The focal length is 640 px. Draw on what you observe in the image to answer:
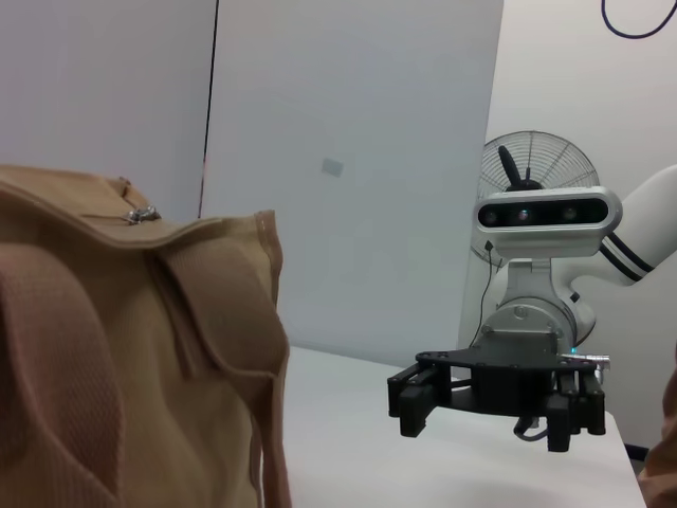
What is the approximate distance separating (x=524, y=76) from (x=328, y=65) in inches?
65.82

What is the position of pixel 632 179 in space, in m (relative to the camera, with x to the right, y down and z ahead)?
(1.069, -0.276, 2.315)

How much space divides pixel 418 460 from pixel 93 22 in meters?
0.576

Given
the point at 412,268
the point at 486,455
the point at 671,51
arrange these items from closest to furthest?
the point at 486,455 < the point at 412,268 < the point at 671,51

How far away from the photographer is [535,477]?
0.604 metres

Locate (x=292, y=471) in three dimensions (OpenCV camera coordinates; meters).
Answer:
(-0.033, 0.184, 0.554)

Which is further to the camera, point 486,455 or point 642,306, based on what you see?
point 642,306

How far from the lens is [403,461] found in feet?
1.983

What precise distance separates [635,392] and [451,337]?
1841mm

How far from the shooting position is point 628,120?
2.299m

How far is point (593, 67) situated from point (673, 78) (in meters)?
0.265

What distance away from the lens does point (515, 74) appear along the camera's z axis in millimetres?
2383

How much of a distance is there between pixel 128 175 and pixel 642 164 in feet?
6.661

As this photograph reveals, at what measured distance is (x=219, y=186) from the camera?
97.5 cm

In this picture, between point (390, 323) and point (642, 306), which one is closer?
point (390, 323)

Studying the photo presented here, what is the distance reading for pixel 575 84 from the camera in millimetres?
2331

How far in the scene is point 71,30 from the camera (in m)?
0.685

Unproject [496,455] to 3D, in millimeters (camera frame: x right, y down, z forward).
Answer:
(164, 197, 644)

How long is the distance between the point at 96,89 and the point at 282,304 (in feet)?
1.306

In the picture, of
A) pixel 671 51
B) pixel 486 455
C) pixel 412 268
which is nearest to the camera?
pixel 486 455

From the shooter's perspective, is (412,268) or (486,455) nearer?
(486,455)

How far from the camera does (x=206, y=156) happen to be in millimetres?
975

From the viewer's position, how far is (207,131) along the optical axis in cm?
97.2
